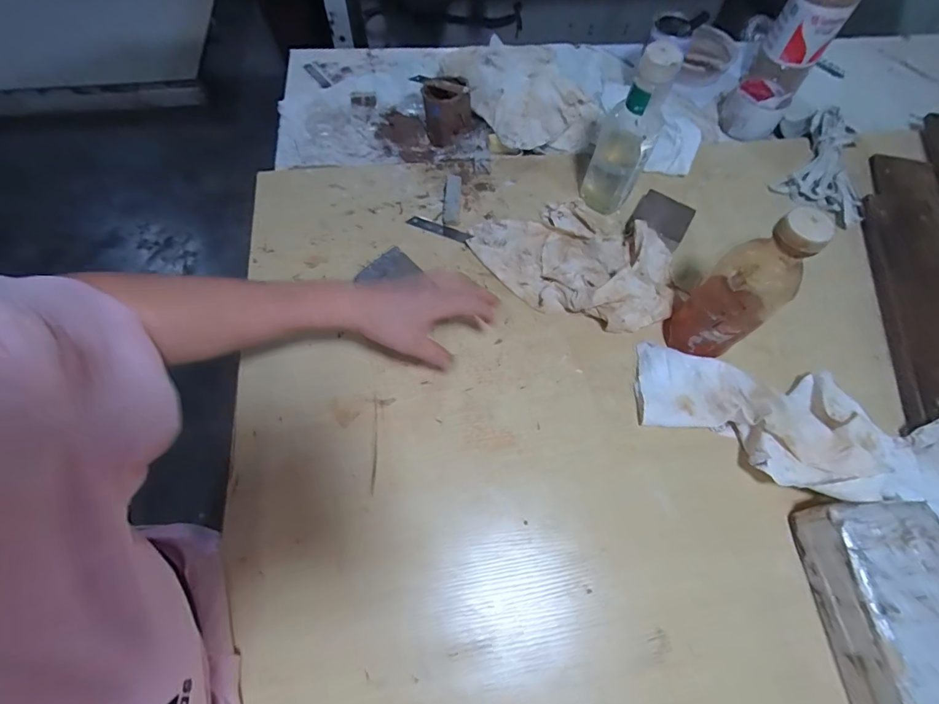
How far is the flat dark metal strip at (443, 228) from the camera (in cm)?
59.6
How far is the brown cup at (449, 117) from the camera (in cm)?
65.0
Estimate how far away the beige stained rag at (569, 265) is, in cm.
55.3
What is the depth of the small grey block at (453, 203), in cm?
60.6
